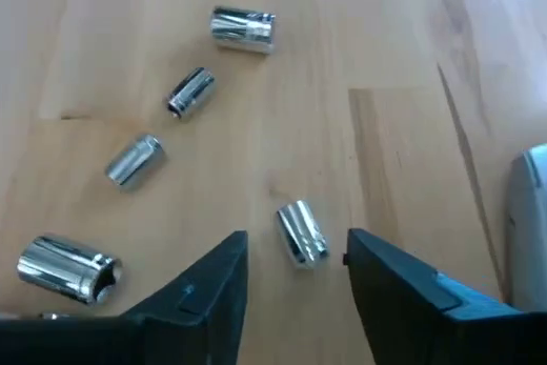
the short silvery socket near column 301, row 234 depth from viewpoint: 0.120 m
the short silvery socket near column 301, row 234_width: 0.013 m
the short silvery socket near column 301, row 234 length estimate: 0.024 m
